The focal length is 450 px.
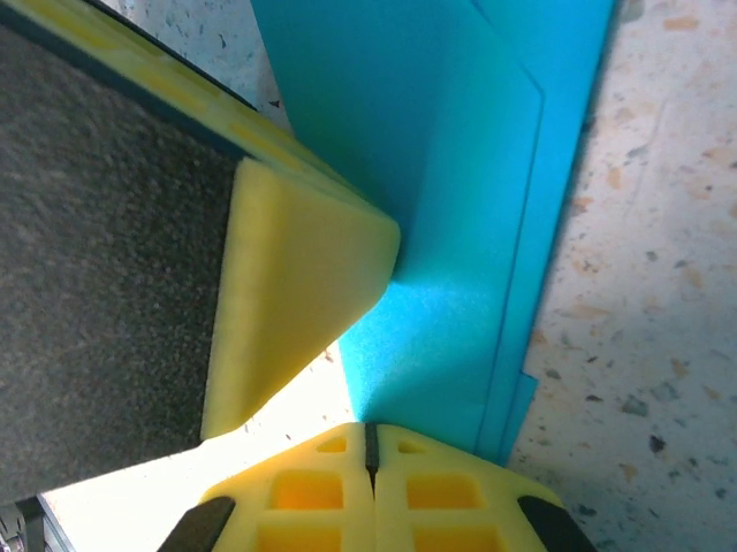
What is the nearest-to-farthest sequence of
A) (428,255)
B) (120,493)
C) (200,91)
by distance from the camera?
(200,91) < (428,255) < (120,493)

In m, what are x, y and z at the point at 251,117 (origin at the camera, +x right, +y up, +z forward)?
(-0.018, 0.025, 0.068)

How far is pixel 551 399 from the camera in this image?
7.0 centimetres

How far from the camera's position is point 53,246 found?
40 millimetres

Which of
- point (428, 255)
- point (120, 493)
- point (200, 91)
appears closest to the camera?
point (200, 91)

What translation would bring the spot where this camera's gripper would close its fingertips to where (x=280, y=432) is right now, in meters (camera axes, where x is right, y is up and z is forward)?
(-0.024, -0.004, 0.022)

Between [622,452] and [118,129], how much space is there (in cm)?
7.4

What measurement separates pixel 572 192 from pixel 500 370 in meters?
0.030

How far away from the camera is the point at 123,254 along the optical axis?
4.2 cm

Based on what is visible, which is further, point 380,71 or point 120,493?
point 120,493

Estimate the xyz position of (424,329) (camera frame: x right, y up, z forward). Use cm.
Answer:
(0.9, -0.9, 7.9)

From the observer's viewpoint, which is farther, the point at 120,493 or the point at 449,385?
the point at 120,493

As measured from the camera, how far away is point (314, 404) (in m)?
0.104

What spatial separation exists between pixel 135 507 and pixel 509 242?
0.198 metres

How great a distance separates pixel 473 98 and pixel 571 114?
0.014 m

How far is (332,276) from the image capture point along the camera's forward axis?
0.197ft

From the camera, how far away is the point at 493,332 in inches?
2.81

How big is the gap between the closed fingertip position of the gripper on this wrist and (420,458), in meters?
0.021

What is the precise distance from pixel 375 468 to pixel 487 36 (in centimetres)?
6.6

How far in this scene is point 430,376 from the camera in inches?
3.17

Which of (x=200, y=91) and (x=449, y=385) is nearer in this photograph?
(x=200, y=91)

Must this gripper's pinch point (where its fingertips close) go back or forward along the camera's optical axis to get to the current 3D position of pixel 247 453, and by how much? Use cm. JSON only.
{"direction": "forward", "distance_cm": 3.3}

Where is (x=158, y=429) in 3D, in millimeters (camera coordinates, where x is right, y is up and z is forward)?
(-25, -17, 52)

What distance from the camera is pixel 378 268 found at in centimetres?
7.2

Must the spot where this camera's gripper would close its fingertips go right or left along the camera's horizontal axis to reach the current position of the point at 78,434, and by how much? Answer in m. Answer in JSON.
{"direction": "left", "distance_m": 0.033}

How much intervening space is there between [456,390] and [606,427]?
0.023 metres

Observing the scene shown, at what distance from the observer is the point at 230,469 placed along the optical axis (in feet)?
0.436
